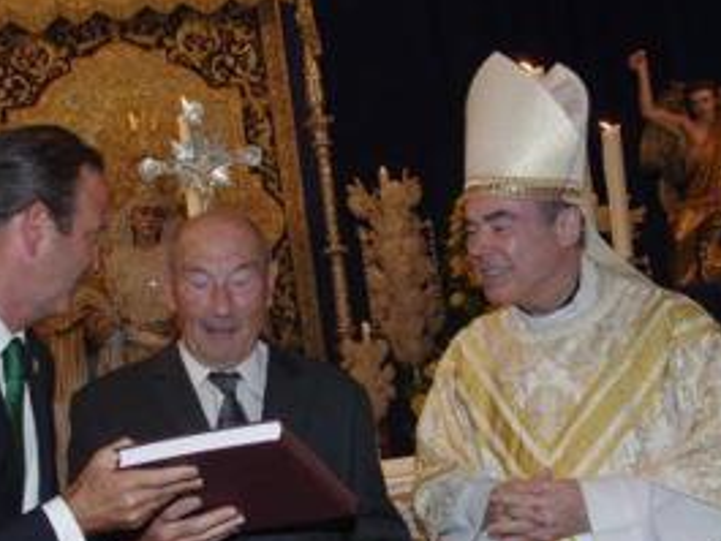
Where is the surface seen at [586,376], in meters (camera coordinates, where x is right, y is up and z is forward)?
(0.41, -0.20, 2.79)

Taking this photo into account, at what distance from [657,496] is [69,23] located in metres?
5.21

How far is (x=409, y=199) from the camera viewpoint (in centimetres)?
621

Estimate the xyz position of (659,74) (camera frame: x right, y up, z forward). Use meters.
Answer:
(1.93, 1.26, 9.98)

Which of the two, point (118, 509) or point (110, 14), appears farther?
point (110, 14)

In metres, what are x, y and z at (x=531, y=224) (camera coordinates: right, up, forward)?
(0.32, 0.08, 2.82)

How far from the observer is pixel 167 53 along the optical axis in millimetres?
7251

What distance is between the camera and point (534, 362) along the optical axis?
2.86 m

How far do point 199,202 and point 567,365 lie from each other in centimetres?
164

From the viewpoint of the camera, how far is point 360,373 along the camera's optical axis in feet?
18.4

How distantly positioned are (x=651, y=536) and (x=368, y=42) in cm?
735

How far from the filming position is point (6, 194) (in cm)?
225

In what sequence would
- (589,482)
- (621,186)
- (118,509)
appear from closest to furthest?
1. (118,509)
2. (589,482)
3. (621,186)

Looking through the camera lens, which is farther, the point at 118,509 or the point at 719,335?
the point at 719,335

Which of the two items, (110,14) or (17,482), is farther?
(110,14)

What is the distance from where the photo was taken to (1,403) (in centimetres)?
224

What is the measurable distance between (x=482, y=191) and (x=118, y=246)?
2.86 metres

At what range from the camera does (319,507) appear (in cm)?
226

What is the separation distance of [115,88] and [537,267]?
4.65 m

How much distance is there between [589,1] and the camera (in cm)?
999

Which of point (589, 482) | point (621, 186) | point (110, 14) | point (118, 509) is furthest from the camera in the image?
point (110, 14)

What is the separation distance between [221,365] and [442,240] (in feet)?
22.0

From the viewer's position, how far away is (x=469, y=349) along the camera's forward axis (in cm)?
300
